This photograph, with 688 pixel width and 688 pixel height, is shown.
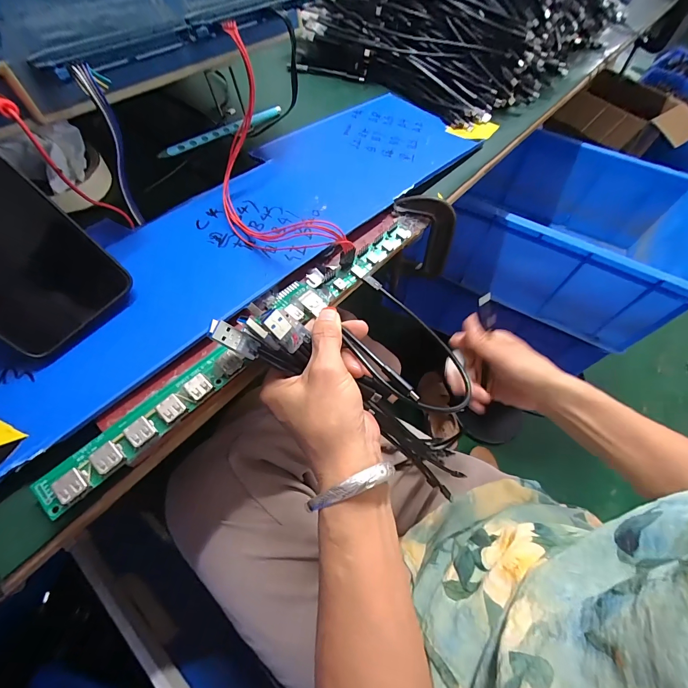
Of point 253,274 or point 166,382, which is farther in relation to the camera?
point 253,274

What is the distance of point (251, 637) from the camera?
0.956ft

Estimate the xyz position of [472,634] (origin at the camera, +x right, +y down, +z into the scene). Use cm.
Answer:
(10.3, 23.3, 27.0)

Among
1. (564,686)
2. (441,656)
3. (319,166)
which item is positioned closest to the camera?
(564,686)

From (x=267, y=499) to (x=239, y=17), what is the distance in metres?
0.398

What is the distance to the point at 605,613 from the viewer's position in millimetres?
172

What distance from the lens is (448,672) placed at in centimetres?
25.8

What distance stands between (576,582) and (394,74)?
0.567m

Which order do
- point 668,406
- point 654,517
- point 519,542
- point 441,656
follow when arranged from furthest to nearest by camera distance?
point 668,406
point 519,542
point 441,656
point 654,517

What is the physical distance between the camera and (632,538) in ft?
0.727

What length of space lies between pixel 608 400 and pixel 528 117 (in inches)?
14.64

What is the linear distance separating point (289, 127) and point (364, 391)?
0.428 meters

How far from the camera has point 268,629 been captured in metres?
0.288

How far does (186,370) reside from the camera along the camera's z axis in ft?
0.719

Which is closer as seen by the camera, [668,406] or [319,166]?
[319,166]

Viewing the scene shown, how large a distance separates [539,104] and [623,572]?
533 millimetres

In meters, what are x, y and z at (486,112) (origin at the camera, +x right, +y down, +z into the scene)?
(0.178, -0.289, 0.421)

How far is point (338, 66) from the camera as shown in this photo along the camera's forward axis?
454mm

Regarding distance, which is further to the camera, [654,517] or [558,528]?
[558,528]

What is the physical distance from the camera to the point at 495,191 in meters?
0.764

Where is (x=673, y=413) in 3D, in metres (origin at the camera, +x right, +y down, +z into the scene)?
(1.180, 0.249, 1.207)

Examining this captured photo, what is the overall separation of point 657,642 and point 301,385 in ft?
0.638

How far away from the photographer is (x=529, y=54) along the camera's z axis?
1.441 feet
